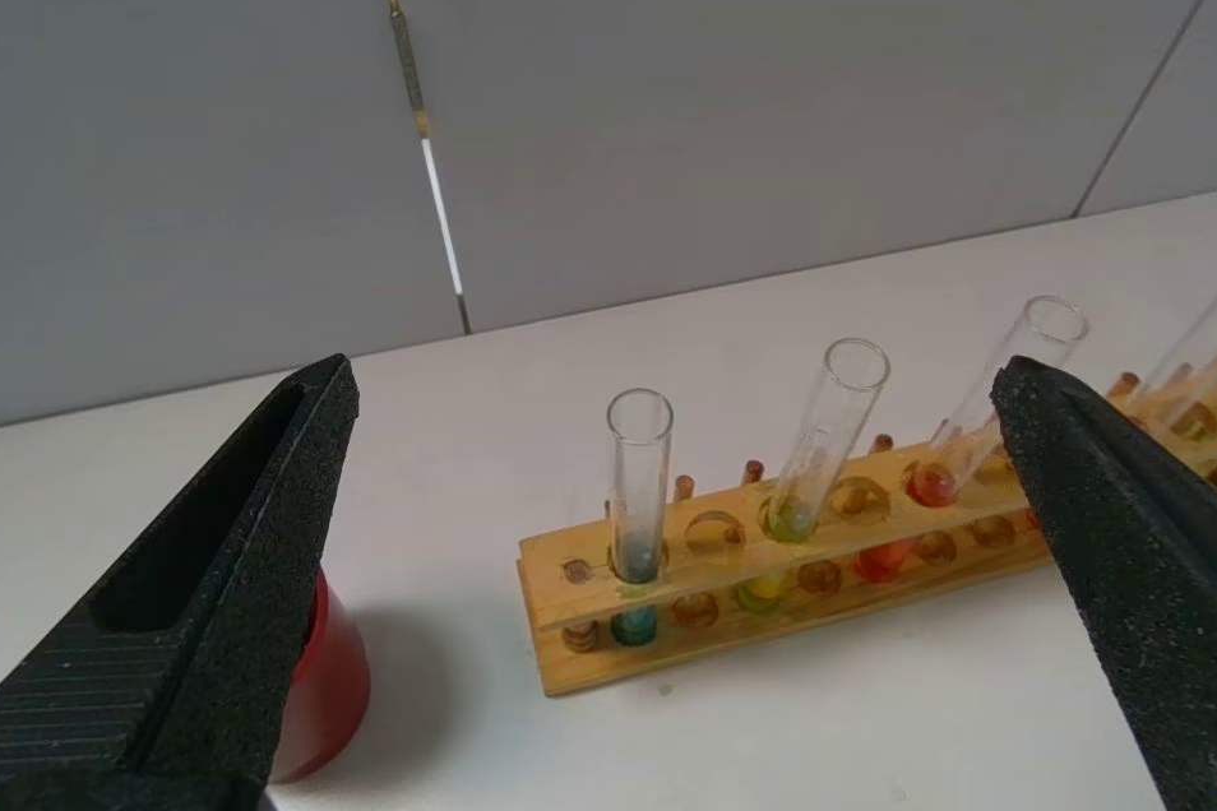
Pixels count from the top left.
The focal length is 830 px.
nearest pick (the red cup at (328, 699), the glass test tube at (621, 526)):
the glass test tube
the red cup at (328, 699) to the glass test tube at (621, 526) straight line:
13.9 cm
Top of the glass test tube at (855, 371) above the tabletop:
19.3 cm
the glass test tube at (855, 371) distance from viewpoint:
23.6 cm
